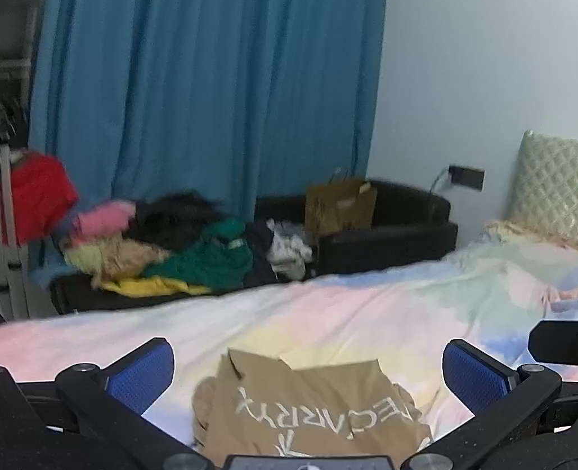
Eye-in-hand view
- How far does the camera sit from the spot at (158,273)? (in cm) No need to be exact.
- 129 centimeters
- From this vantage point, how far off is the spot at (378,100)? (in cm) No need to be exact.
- 212 centimeters
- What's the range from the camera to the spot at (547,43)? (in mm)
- 1307 millimeters
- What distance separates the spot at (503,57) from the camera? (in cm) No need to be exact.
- 149 centimeters
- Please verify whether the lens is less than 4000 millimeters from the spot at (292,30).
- yep
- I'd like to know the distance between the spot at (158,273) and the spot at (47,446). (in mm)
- 1293 millimeters
